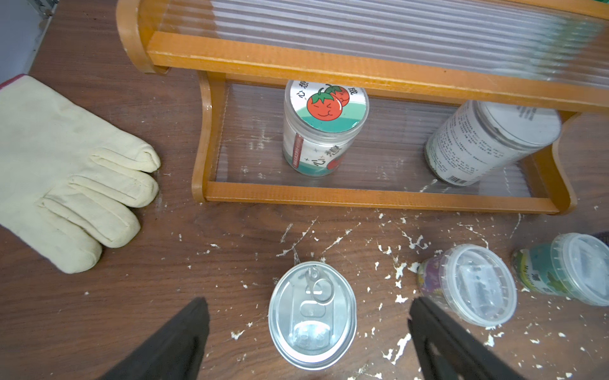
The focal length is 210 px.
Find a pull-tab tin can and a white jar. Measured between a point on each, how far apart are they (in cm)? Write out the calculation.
Pull-tab tin can: pixel (311, 307), depth ~ 18.2 cm
White jar: pixel (326, 110), depth ~ 20.1 cm
Gap in the image plane ~ 16.5 cm
Depth gap = 20.1 - 18.2 = 1.9 cm
Straight-line distance = sqrt(gap in the image plane**2 + depth gap**2) = sqrt(16.5**2 + 1.9**2) = 16.6 cm
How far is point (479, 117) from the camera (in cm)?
22.2
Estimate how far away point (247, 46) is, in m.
0.14
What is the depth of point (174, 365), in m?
0.08
